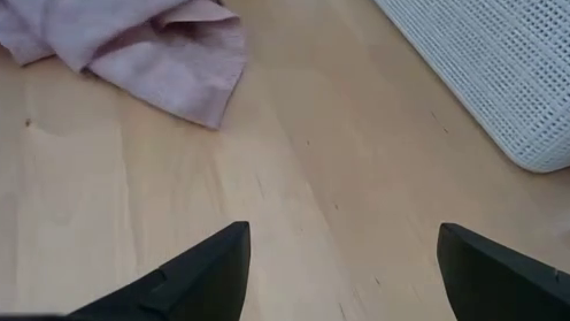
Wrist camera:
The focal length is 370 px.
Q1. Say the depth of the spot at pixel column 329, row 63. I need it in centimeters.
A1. about 29.2 centimeters

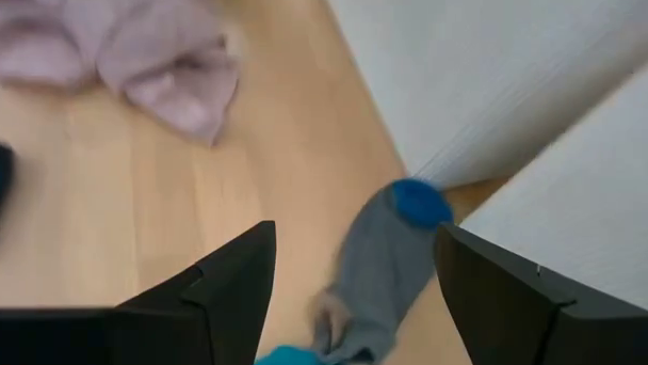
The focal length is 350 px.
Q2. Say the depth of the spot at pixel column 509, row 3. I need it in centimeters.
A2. about 20.6 centimeters

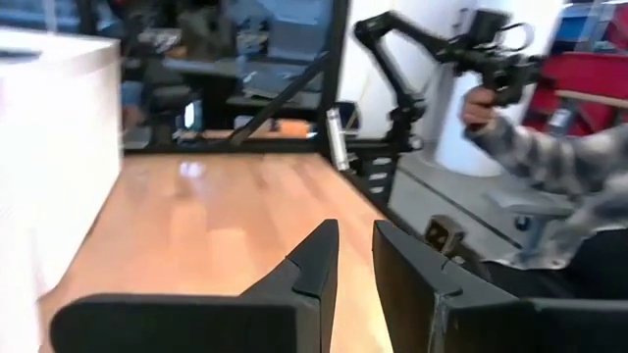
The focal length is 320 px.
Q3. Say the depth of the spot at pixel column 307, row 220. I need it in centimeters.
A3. about 53.9 centimeters

